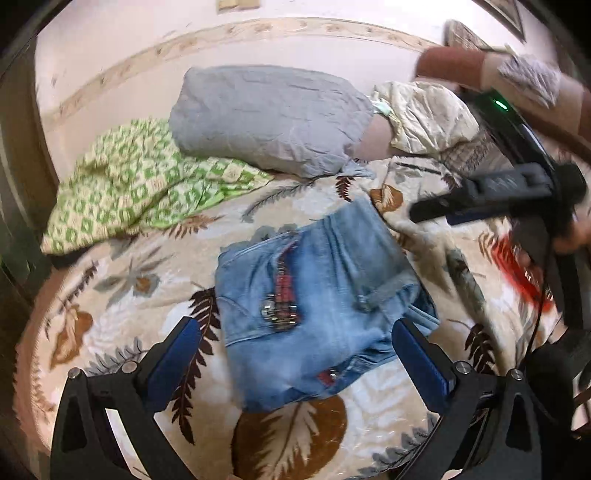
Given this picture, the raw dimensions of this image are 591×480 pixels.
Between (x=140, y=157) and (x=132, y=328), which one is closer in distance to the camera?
(x=132, y=328)

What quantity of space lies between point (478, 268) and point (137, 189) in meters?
0.71

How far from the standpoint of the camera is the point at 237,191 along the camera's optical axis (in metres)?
0.54

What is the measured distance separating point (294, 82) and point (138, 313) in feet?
2.19

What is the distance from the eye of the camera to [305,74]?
513 mm

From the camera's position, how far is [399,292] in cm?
17.1

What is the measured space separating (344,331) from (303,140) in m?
0.47

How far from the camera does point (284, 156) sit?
0.52 metres

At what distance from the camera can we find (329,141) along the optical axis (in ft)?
1.66

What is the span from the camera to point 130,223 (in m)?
0.43

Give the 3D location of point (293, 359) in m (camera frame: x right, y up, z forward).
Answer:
(0.000, -0.086, 0.171)

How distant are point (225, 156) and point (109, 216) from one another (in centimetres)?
33.9

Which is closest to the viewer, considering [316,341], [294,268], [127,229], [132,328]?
[316,341]

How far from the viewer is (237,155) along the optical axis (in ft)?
1.74

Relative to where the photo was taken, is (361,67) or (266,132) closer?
(266,132)

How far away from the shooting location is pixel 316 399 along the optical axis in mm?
194

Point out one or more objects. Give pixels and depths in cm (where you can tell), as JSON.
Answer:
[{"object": "leaf-patterned blanket", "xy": [122, 295], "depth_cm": 30.3}, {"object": "jeans", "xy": [318, 307]}]

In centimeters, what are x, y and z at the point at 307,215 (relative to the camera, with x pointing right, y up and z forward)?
(2.6, 7.6, 44.8)
